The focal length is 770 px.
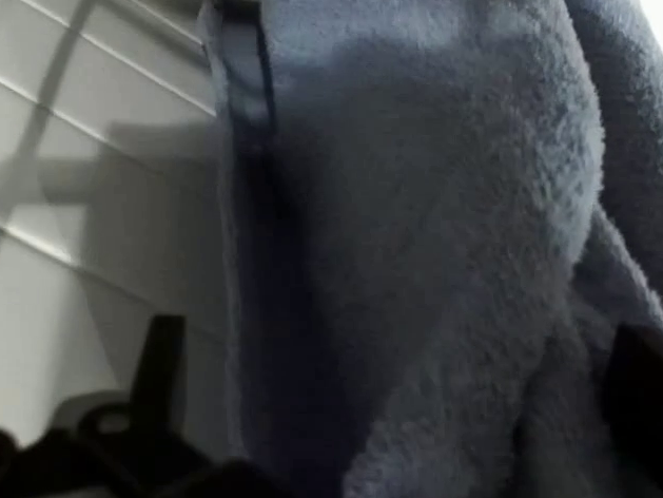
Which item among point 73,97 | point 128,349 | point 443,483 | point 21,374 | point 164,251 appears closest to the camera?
point 443,483

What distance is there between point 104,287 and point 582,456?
137mm

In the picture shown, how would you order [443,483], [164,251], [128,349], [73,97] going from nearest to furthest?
1. [443,483]
2. [128,349]
3. [164,251]
4. [73,97]

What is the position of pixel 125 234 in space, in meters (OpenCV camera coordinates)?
(-0.066, -0.005, 0.244)

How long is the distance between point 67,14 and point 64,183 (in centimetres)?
12.2

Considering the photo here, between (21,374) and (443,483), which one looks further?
(21,374)

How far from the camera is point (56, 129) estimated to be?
10.25 inches

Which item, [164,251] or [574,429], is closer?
[574,429]

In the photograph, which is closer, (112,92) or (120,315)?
(120,315)

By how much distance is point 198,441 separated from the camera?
0.662 ft

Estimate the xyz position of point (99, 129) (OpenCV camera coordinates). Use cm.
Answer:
(-8.5, -4.4, 27.8)

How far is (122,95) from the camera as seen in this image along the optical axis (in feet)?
1.010

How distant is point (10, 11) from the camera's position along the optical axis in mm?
299

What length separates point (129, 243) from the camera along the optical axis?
24.1cm

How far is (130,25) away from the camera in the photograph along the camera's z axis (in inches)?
14.24

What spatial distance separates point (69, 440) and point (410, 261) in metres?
0.095

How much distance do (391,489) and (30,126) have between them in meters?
0.181

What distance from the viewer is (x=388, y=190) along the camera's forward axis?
7.86 inches

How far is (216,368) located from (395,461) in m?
0.097

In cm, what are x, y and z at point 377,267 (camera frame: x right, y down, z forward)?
(1.1, 0.5, 19.1)

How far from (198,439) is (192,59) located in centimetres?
23.0

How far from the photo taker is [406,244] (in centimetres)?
18.5

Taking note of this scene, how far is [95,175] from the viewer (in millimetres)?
256
